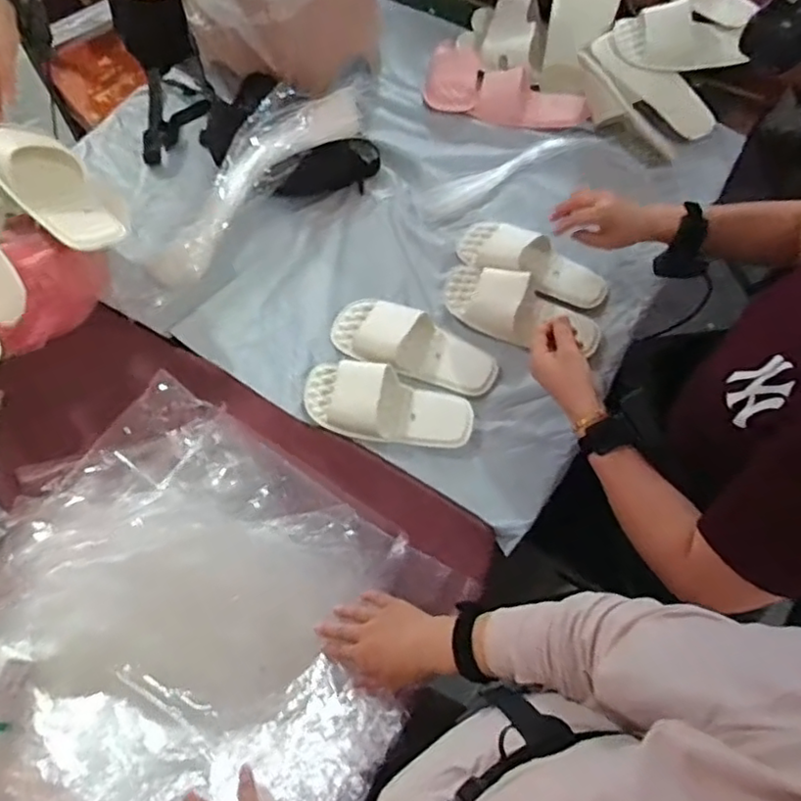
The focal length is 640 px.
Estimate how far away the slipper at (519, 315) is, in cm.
91.8
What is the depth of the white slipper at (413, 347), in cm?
90.1
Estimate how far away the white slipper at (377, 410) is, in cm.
85.7
